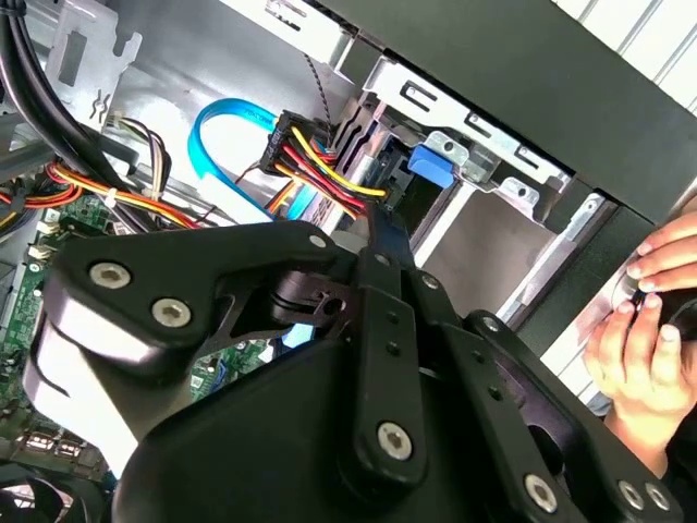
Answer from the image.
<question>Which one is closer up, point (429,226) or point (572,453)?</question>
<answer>Point (572,453)</answer>
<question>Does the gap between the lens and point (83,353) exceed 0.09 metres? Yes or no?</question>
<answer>No</answer>
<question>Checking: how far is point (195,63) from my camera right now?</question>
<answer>Around 0.273 metres</answer>
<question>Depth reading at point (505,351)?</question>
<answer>Around 0.108 metres</answer>
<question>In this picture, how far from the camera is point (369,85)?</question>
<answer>Around 0.134 metres</answer>
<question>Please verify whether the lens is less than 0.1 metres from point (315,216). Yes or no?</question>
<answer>No</answer>
